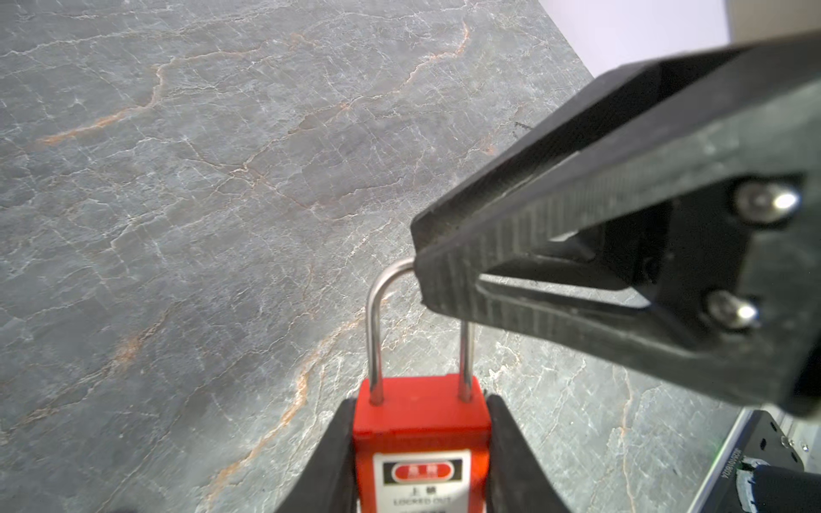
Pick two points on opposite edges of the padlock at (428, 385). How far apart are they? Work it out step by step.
Real size ≈ 3.7 cm
Edge pixels: (361, 385), (479, 385)
Size in pixels = 479 - 361 = 118 px
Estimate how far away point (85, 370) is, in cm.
18.2
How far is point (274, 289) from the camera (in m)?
0.231
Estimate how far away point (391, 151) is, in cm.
31.4
